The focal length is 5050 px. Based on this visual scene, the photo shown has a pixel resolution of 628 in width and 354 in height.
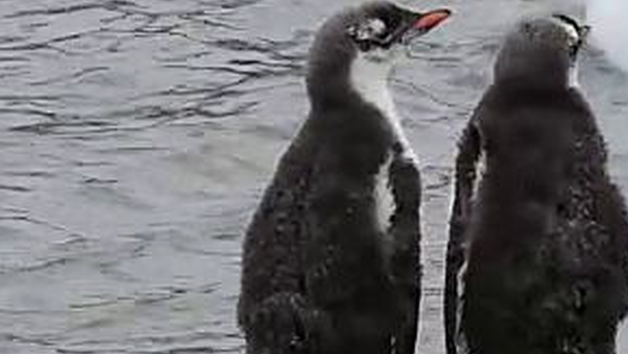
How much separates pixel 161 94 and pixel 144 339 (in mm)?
6215

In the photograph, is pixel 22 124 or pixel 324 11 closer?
pixel 22 124

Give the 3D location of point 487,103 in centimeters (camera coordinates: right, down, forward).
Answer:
(42, -18, 1222)

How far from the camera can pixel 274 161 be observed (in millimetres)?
19238

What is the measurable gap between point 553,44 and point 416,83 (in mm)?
8949

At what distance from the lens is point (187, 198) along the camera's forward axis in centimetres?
1854

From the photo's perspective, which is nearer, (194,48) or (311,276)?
(311,276)

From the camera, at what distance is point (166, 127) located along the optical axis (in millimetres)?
20321

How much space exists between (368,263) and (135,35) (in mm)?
12063

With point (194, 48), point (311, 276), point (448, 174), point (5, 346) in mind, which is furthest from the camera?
point (194, 48)

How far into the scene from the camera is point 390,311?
11.5m

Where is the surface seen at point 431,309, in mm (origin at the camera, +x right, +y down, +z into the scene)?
(358, 404, 15404)

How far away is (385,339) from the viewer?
11.6 m

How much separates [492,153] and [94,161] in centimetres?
755

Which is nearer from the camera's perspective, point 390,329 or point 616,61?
point 390,329

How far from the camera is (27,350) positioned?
1505 cm

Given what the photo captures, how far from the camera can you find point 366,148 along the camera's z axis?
38.1 ft

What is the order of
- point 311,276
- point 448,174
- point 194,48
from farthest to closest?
point 194,48 → point 448,174 → point 311,276

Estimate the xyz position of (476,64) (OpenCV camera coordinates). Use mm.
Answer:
(696, -483, 21570)

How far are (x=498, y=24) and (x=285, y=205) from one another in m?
11.6

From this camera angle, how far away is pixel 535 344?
1163 cm

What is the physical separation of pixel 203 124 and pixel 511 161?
858 cm

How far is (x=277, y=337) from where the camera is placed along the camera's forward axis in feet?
38.0
